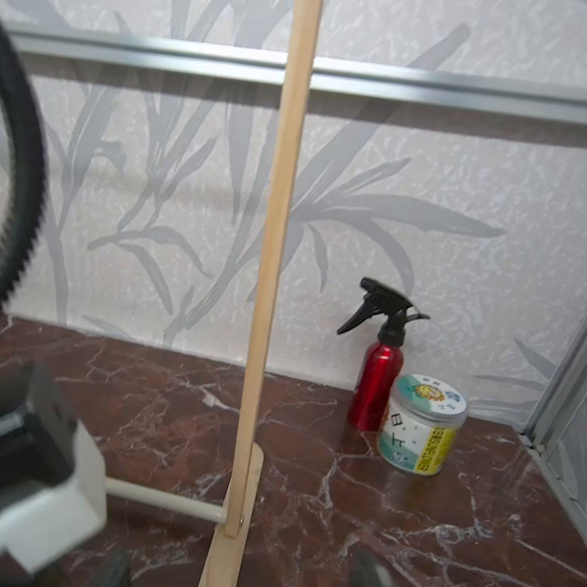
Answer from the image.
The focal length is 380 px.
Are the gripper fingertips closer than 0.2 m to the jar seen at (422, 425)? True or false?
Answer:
false
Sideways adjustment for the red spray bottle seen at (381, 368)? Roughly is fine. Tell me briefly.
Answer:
Approximately 0.18 m to the right.
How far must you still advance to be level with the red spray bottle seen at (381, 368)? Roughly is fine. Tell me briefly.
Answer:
0.36 m in the pointing direction.
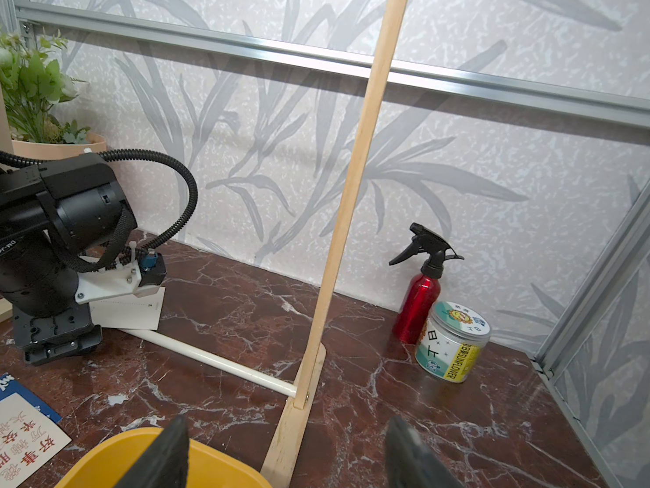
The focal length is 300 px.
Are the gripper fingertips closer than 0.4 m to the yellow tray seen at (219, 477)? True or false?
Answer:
true
